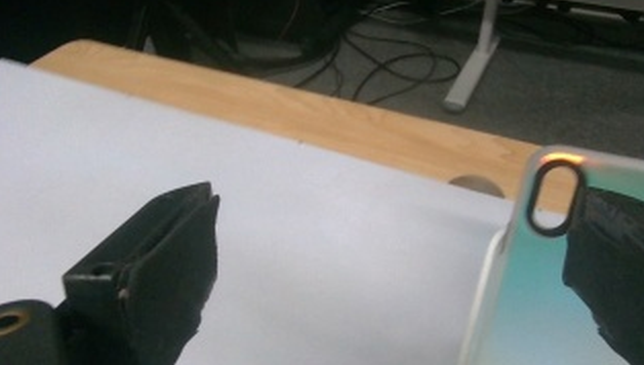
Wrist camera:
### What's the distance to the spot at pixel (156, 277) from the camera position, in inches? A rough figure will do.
~3 in

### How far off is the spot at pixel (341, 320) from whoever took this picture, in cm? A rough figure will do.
~27 cm

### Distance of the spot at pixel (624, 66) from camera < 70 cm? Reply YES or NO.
NO

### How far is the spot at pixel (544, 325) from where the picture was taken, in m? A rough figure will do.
~0.18 m

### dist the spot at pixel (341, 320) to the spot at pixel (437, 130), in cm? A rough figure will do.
~23 cm

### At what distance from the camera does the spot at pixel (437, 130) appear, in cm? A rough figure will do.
~42 cm

